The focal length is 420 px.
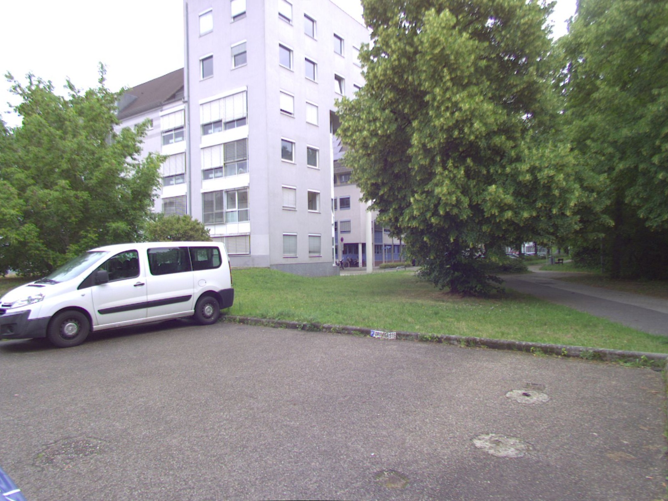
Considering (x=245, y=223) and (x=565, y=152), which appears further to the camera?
(x=245, y=223)

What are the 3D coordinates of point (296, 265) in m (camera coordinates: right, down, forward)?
(-2.54, 0.96, 27.76)

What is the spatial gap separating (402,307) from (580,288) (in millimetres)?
9380

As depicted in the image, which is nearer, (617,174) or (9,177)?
(617,174)

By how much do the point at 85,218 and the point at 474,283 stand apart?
13887mm

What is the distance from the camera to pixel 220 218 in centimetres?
2785

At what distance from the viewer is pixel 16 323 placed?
21.8ft

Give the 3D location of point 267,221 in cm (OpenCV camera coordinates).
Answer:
(-420, -177, 2584)

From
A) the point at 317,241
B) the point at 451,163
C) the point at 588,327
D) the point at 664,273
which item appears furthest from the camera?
the point at 317,241

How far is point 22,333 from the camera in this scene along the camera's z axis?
22.0ft

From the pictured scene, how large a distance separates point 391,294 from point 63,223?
12280 mm

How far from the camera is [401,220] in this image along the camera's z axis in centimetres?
1254

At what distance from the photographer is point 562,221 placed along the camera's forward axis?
11668mm

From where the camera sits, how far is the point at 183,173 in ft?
97.2

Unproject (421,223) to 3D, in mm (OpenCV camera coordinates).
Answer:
(2425, -739, 11815)

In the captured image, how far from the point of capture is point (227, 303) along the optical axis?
32.9 ft

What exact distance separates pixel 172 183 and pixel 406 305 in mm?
24221

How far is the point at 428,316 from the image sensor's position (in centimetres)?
924

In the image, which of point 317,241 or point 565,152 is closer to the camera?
point 565,152

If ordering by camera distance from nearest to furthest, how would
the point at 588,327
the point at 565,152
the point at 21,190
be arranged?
1. the point at 588,327
2. the point at 565,152
3. the point at 21,190

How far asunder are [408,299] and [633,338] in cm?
690

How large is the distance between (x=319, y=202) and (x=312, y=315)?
21.9m

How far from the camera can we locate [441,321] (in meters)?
8.56
